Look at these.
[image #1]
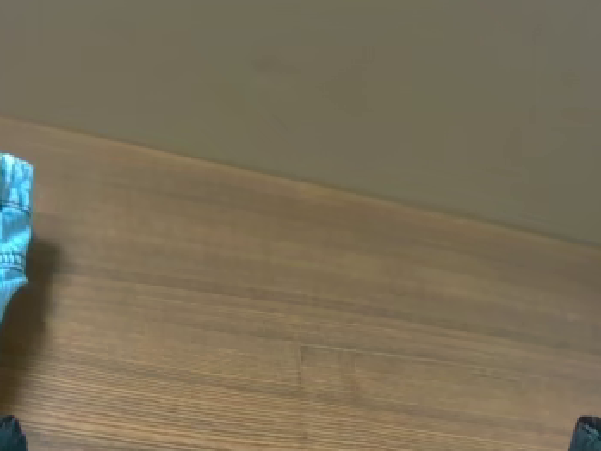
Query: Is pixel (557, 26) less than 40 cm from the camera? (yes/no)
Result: No
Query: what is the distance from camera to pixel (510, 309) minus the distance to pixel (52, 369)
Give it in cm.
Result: Roughly 19.6 cm
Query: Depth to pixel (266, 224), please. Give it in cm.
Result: Roughly 52.5 cm
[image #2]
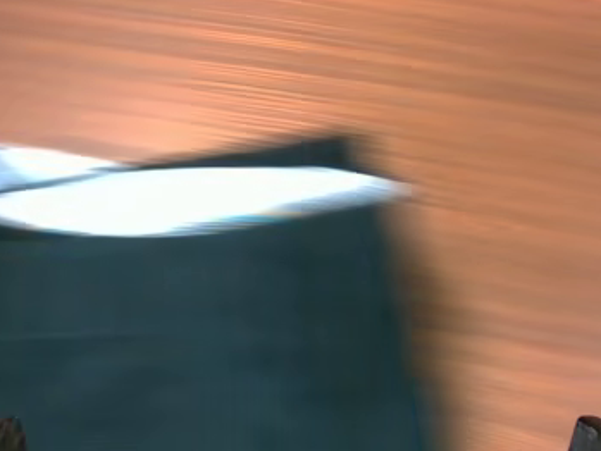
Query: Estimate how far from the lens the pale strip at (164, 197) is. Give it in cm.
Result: Roughly 32.0 cm
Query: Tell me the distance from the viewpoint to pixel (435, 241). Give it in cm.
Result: Roughly 30.4 cm
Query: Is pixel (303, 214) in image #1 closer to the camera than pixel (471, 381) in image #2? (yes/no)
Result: No
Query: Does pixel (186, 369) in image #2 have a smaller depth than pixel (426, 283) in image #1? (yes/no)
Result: Yes
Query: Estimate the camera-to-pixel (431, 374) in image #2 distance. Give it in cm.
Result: Roughly 27.9 cm
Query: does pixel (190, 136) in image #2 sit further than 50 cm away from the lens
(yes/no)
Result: No
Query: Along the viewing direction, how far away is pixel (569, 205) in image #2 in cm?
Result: Roughly 30.9 cm
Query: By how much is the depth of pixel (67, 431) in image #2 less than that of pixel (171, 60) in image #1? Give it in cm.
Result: 28.8 cm
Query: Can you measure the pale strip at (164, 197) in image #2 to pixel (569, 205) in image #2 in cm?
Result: Roughly 22.7 cm
